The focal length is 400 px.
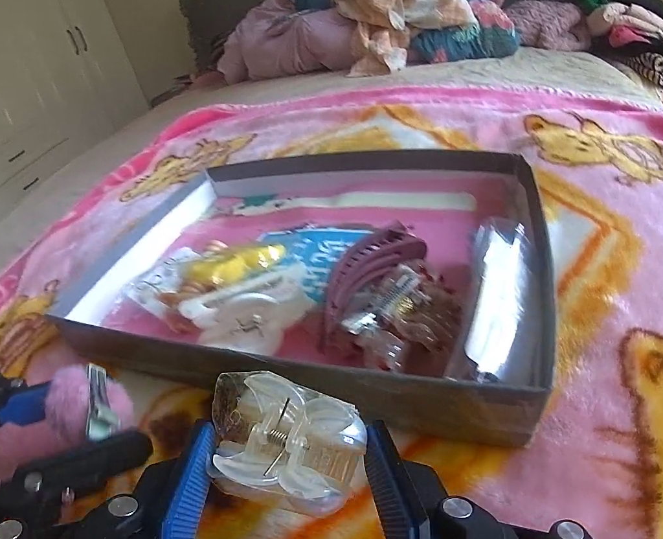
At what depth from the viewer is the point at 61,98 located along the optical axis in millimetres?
1982

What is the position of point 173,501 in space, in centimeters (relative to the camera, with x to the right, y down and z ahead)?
(-3.4, 5.0, 7.1)

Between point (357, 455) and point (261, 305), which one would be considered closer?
point (357, 455)

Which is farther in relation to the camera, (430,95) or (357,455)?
(430,95)

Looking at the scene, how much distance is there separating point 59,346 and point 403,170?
0.315 metres

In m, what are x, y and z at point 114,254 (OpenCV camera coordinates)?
(-0.174, -0.017, 0.289)

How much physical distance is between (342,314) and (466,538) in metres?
0.140

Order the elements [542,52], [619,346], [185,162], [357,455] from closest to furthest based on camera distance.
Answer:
[357,455], [619,346], [185,162], [542,52]

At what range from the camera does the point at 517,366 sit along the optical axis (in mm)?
140

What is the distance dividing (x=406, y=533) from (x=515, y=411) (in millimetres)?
77

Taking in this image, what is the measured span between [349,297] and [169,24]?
284.0 centimetres

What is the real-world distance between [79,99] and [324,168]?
2.642 metres

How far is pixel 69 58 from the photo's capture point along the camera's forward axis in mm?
1973

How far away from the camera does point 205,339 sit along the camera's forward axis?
0.205 metres

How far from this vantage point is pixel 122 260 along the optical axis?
0.296 meters

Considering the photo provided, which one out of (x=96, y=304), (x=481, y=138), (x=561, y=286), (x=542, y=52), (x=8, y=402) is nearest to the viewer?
(x=8, y=402)

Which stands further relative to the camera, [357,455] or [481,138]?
[481,138]

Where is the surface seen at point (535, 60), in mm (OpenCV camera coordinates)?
(602, -628, 935)

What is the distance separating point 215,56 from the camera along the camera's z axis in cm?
187.1

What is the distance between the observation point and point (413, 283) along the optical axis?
191 mm

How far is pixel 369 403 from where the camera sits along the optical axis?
0.151 m

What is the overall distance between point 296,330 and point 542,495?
146 millimetres

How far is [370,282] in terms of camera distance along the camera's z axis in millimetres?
209
